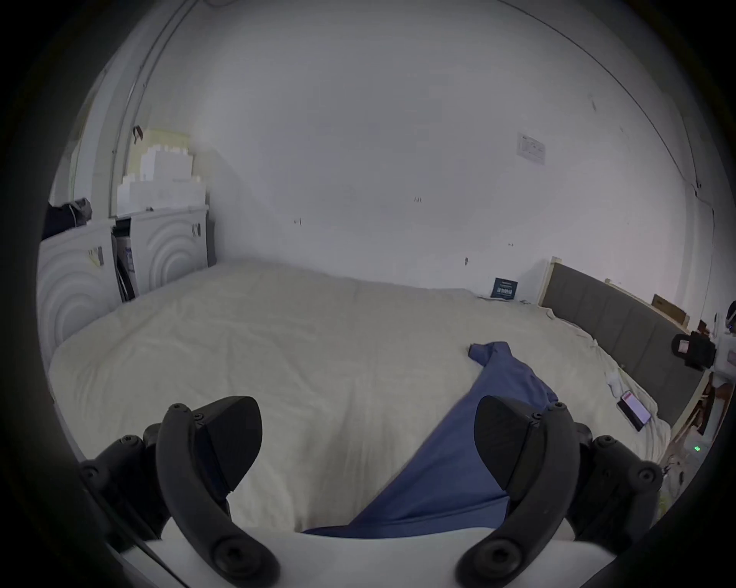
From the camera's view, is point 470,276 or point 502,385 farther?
point 470,276

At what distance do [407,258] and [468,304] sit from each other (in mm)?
417

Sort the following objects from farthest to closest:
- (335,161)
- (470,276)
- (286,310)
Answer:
1. (470,276)
2. (335,161)
3. (286,310)

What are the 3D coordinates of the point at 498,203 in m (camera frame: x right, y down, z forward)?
(0.749, -0.528, 1.035)

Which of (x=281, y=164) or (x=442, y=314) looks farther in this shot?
(x=281, y=164)

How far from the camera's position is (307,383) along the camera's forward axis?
16.65 inches

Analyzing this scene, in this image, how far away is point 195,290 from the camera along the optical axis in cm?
70.2

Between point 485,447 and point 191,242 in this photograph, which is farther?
point 191,242

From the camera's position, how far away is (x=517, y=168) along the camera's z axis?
942mm

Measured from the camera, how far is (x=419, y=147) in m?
0.971

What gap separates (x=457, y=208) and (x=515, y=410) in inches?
47.91

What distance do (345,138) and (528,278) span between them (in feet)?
4.583

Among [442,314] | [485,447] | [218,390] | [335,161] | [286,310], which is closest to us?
[485,447]

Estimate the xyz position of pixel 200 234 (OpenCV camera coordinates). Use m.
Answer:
(-1.013, -0.366, 1.024)

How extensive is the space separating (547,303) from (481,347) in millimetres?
892

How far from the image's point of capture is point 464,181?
1016 mm

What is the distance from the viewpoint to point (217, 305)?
635 mm

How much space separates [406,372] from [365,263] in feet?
2.656

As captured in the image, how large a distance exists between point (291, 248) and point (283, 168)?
48.2 cm

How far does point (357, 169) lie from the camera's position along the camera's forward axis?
3.407 feet

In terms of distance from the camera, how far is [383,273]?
48.12 inches

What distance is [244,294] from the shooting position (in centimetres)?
74.9

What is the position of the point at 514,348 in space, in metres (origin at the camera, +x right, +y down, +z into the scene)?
(0.503, 0.185, 0.630)
